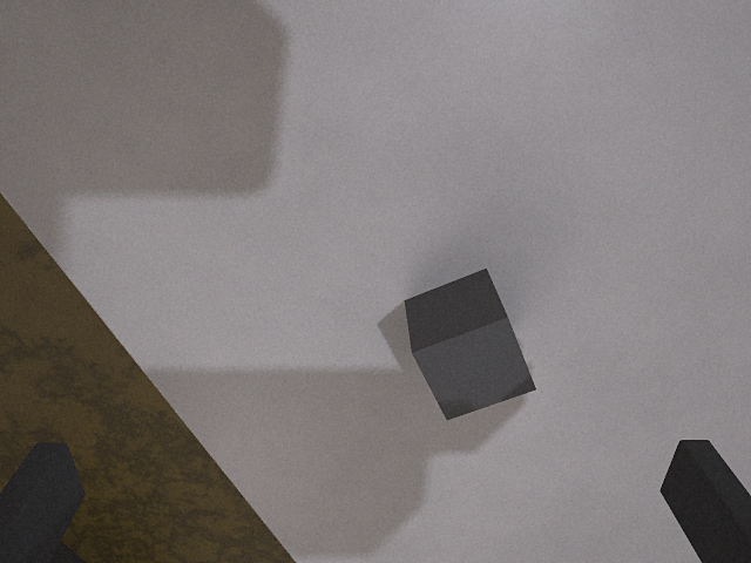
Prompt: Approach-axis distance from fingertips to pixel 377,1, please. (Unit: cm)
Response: 6.0 centimeters or so.

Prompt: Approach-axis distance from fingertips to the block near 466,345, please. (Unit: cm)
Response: 3.7 centimeters or so.

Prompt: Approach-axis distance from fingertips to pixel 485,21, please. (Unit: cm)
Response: 6.1 centimeters or so.

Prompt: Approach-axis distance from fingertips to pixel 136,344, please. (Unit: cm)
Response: 6.1 centimeters or so.

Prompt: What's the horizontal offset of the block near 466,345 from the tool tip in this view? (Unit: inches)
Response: My estimate is 0.9 inches to the right.

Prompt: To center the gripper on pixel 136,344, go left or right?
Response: My answer: left.

